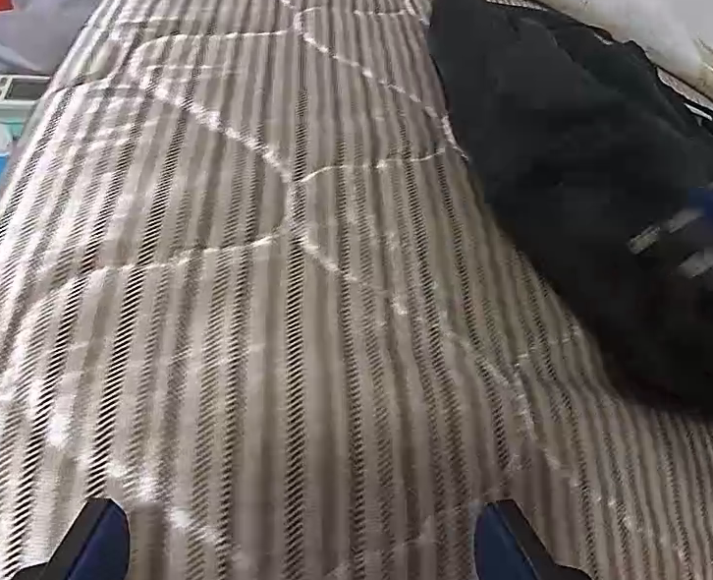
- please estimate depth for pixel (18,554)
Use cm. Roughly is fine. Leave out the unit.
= 11
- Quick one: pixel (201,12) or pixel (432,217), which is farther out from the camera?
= pixel (201,12)
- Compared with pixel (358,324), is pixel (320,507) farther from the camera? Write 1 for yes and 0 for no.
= 0
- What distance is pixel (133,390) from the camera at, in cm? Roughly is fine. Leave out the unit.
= 14
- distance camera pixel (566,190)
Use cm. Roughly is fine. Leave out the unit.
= 20
